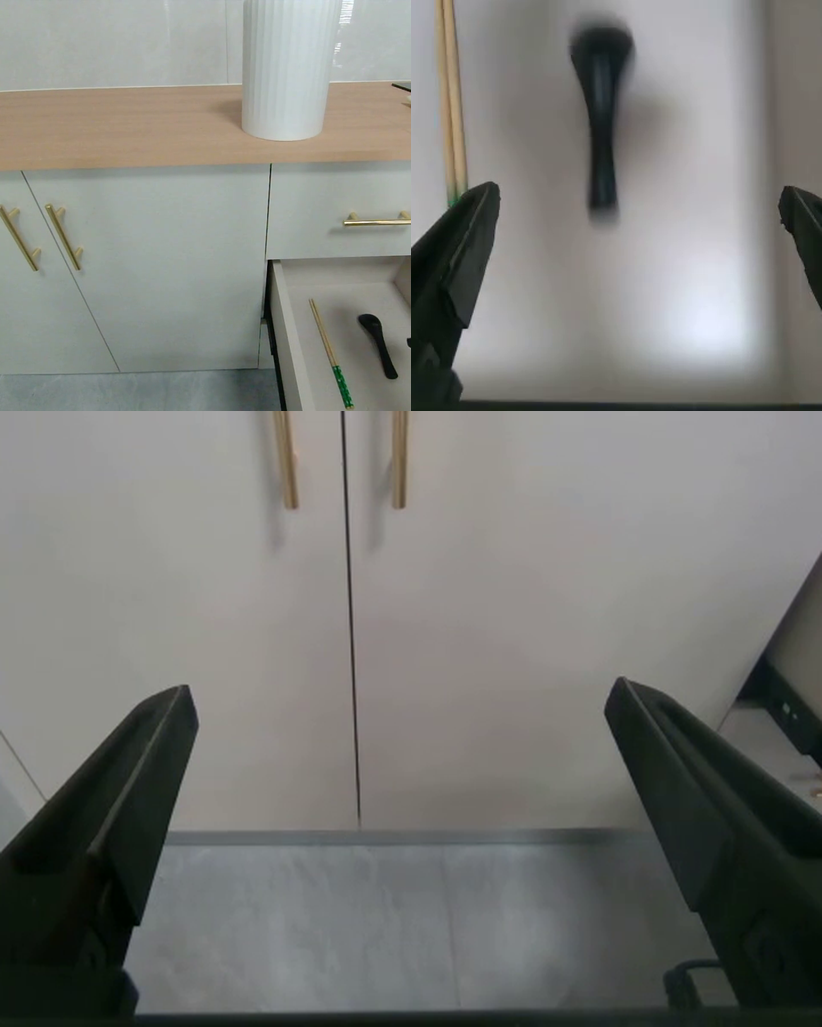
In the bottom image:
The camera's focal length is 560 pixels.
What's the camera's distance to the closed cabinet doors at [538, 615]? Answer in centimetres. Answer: Somewhere near 54.2 centimetres.
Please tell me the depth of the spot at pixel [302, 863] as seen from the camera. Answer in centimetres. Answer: That's 87.3 centimetres.
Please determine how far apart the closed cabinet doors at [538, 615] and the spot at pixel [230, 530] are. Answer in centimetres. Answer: 29.0 centimetres or so.
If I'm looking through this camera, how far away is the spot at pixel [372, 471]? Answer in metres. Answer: Roughly 0.431 metres.
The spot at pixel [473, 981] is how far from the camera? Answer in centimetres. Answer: Close to 76.7 centimetres.
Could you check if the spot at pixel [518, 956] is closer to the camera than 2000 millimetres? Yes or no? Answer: yes
